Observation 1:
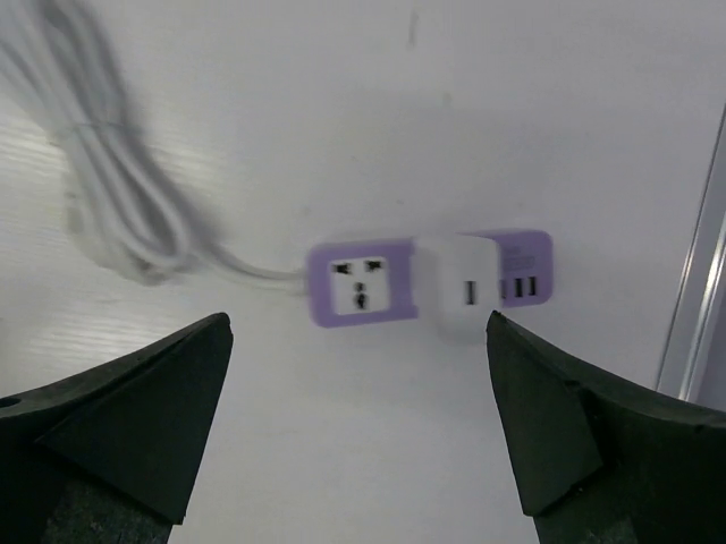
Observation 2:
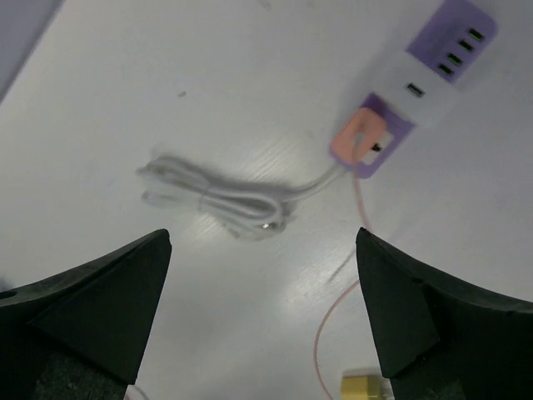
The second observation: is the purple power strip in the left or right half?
right

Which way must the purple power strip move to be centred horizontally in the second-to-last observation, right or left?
left

